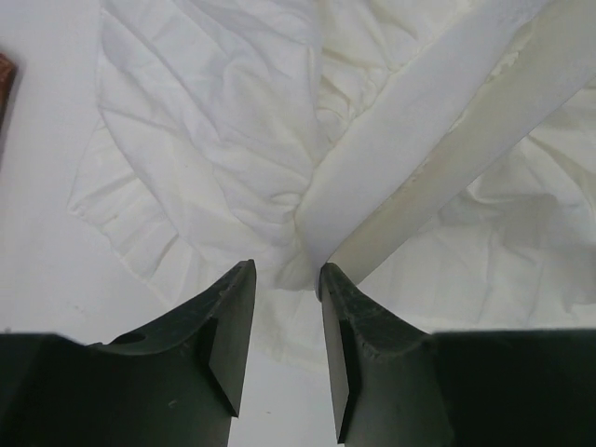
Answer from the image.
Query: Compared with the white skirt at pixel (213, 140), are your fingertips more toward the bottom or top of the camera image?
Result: Bottom.
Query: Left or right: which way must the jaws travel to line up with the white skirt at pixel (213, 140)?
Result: Left.
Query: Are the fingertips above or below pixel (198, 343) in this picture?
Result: Above.
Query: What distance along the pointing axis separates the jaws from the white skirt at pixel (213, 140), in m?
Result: 0.072 metres.
